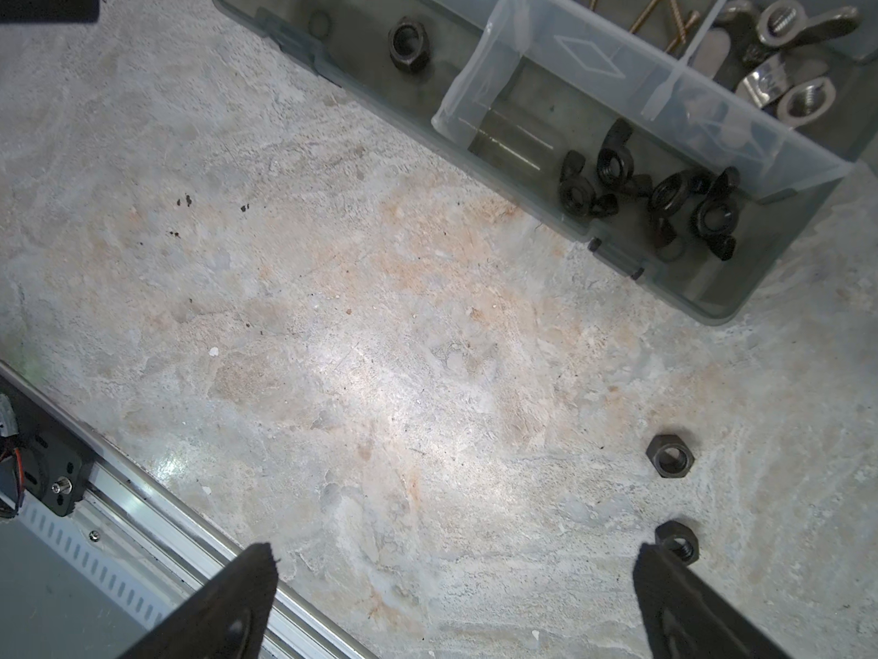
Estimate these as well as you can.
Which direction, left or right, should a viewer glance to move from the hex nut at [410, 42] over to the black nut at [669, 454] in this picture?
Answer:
right
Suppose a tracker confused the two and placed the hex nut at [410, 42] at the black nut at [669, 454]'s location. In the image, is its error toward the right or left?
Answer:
right
